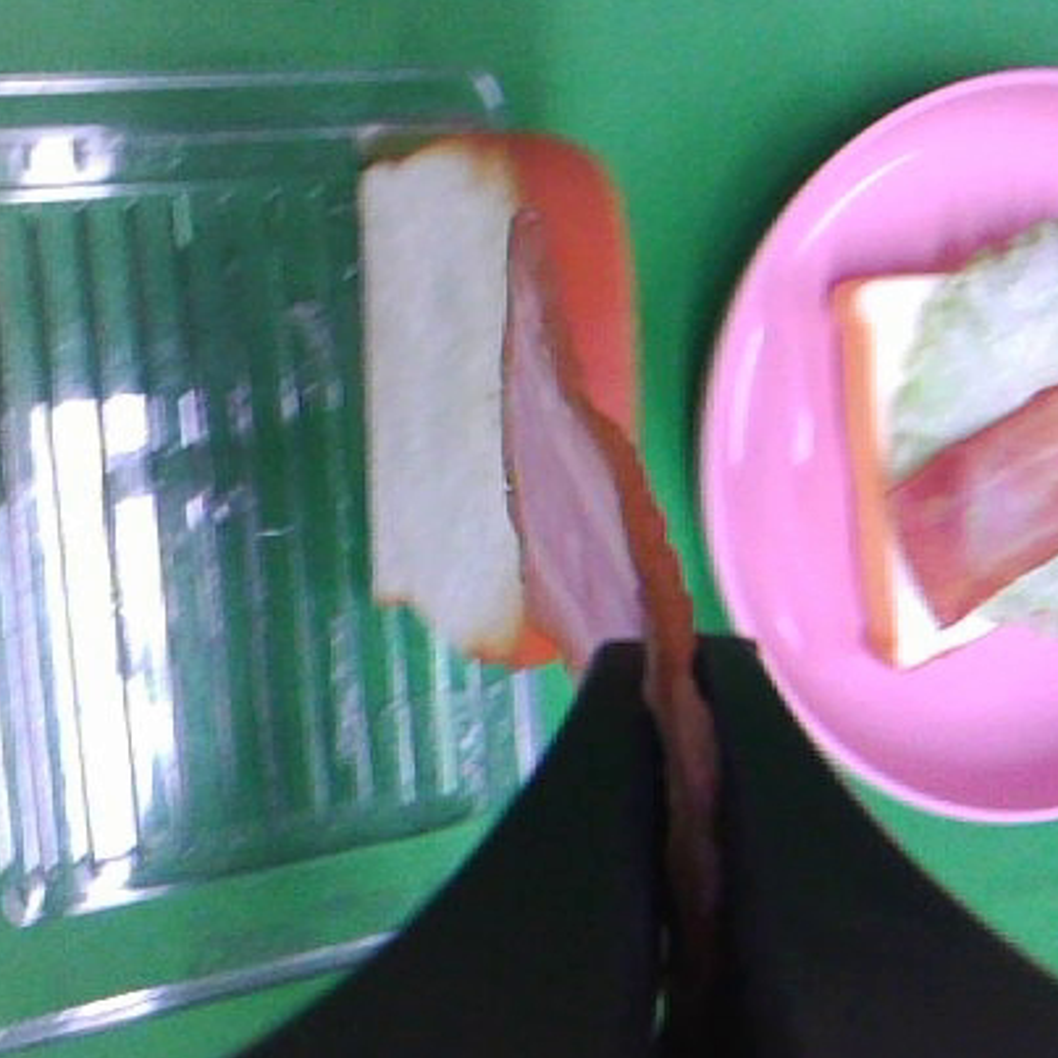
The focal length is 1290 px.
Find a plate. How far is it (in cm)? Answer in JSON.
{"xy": [1025, 725], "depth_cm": 39.4}
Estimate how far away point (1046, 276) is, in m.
0.368
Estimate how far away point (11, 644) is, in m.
0.316
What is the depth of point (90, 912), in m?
0.325
